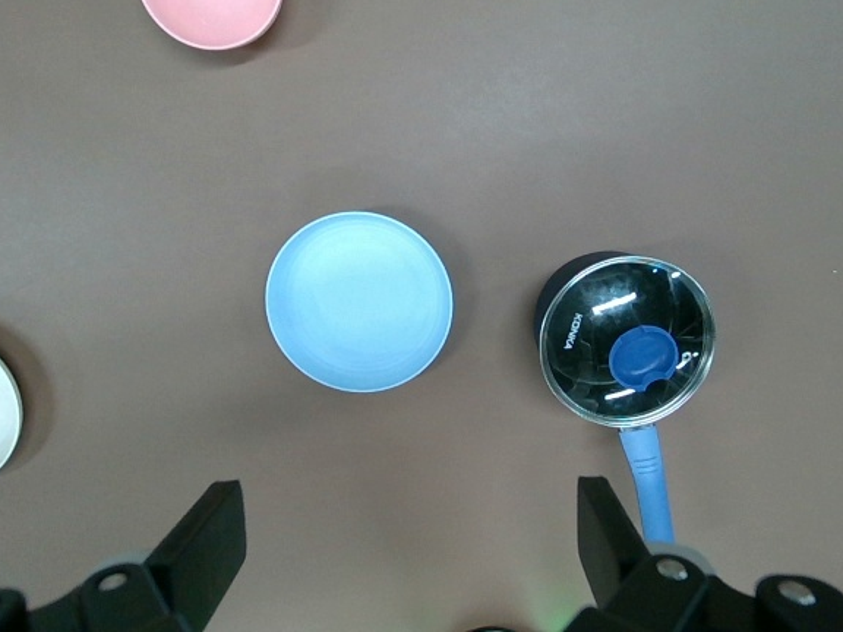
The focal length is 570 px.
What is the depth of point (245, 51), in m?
0.576
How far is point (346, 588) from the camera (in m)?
0.689
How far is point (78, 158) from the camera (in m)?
0.598
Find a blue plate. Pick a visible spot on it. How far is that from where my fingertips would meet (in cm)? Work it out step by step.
Where the fingertips would meet: pixel (411, 489), depth ≈ 16.4 cm
Blue plate: pixel (359, 302), depth ≈ 62.3 cm
Forward = object depth - fingertip depth = 62.3 - 16.4 = 45.9 cm
Right of the fingertips ≈ -8.7 cm
Down from the fingertips ≈ -3.9 cm
Straight-line distance = √(forward² + right² + down²) = √(45.9² + (-8.7)² + (-3.9)²) = 46.9 cm
